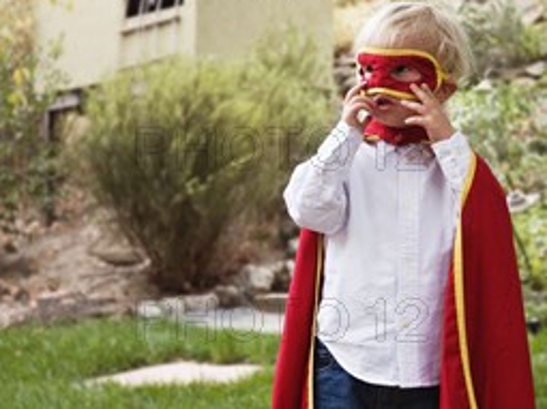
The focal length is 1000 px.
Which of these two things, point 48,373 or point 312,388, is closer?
point 312,388

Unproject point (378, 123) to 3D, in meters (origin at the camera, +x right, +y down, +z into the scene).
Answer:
(0.24, -0.19, 2.32)

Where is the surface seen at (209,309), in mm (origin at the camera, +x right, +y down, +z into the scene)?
(-451, 744, 7158)

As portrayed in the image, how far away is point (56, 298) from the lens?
24.4ft

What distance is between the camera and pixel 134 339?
16.7 ft

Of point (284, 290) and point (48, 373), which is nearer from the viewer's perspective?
point (48, 373)

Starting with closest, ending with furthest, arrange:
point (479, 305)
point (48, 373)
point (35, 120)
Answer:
point (479, 305) < point (48, 373) < point (35, 120)

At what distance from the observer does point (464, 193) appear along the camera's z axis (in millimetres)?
2268

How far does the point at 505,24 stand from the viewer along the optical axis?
10.6 metres

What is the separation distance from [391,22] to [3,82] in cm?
741

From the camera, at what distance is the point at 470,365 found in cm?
225

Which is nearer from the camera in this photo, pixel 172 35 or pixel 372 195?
pixel 372 195

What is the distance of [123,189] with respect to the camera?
24.3 feet

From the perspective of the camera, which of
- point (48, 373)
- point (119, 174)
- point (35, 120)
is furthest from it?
point (35, 120)

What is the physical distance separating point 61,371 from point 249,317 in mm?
2490

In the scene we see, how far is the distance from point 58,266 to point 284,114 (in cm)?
233

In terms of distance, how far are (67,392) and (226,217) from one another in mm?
3530

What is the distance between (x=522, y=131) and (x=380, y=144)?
6.79 meters

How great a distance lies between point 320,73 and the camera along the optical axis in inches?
393

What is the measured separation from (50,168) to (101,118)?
1.72 m

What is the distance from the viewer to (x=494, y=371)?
2.25 metres

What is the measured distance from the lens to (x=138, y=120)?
7408 mm

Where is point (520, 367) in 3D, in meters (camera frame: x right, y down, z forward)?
(0.56, 0.37, 2.26)
